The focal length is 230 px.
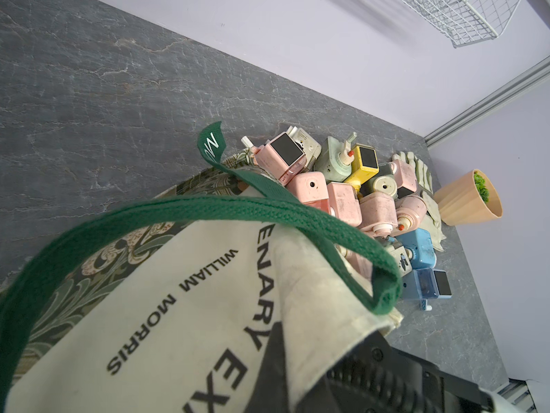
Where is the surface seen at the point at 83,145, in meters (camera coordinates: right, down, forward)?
(-0.251, -0.076, 0.313)

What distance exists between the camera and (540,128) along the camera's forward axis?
597 millimetres

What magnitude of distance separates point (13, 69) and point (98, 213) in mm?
207

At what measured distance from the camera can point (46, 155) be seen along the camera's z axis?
291 mm

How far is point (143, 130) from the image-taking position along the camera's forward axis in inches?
13.98

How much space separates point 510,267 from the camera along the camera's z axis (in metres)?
0.605

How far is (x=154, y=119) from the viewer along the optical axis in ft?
1.211

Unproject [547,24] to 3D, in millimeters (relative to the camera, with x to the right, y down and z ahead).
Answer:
(635, -397, 504)

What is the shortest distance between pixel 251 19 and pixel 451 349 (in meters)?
0.786

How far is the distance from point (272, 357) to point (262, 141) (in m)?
0.420

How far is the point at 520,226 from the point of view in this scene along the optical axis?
60.3 cm

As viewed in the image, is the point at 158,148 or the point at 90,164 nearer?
the point at 90,164

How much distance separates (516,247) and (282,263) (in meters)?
0.829

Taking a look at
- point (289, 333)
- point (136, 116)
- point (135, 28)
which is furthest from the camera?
point (135, 28)

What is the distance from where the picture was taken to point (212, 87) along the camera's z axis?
1.454ft

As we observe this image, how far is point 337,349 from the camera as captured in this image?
0.068 metres

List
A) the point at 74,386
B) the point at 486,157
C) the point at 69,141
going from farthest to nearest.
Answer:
the point at 486,157, the point at 69,141, the point at 74,386

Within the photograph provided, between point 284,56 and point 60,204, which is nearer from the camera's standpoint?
point 60,204

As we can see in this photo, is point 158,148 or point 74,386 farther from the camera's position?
point 158,148

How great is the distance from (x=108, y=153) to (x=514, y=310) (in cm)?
95.7

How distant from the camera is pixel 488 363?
1.832 ft

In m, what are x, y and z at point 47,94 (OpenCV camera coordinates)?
(-0.298, -0.138, 0.314)

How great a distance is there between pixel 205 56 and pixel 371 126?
478mm
